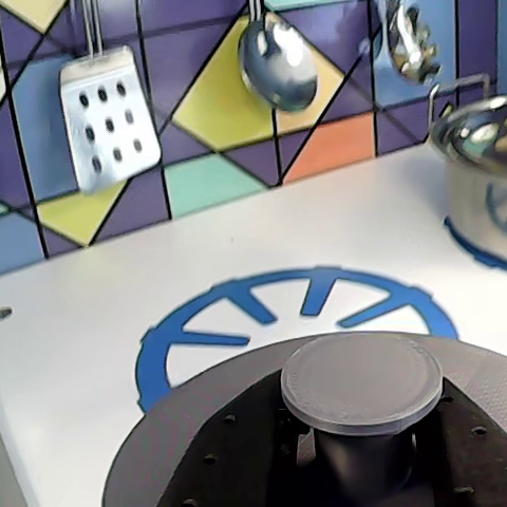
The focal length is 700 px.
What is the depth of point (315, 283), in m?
0.256
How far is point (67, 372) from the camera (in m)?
0.216
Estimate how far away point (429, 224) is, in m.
0.297
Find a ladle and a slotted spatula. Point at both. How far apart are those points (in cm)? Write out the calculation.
Ladle: pixel (277, 62), depth ~ 31.1 cm
Slotted spatula: pixel (108, 111), depth ~ 27.8 cm
Offset in the image plane ~ 7.2 cm
Depth offset = 31.1 - 27.8 = 3.3 cm
Straight-line distance = sqrt(offset in the image plane**2 + depth offset**2) = sqrt(7.2**2 + 3.3**2) = 7.9 cm
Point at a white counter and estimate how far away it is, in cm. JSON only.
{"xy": [94, 316], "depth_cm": 24.8}
